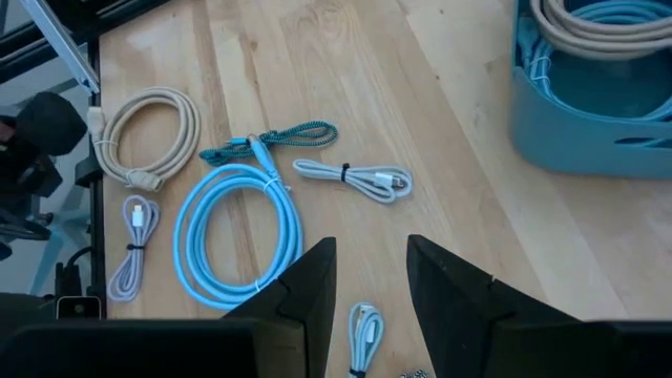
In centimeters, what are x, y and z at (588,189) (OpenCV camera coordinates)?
(21.3, -0.1, 28.4)

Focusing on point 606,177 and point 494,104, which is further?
point 494,104

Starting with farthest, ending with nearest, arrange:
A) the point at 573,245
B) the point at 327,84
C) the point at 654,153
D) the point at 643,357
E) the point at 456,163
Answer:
the point at 327,84
the point at 456,163
the point at 573,245
the point at 654,153
the point at 643,357

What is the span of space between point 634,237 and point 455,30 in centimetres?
25.5

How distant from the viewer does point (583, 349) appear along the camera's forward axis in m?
0.04

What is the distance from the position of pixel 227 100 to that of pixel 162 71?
4.96 inches

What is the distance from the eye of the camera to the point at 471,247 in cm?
29.4

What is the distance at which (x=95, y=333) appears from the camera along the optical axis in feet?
0.11

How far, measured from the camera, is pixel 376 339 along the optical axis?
11.08 inches

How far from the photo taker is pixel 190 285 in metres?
0.32

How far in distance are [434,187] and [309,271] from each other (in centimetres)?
26.1

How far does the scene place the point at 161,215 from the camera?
388 millimetres

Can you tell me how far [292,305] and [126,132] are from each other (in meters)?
0.47

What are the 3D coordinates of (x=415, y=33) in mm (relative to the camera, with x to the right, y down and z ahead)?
(87, -175, 375)

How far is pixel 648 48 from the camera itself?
10.71 inches

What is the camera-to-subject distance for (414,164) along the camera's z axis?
33.0 cm

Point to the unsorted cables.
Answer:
(236,235)

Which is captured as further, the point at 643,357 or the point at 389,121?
the point at 389,121
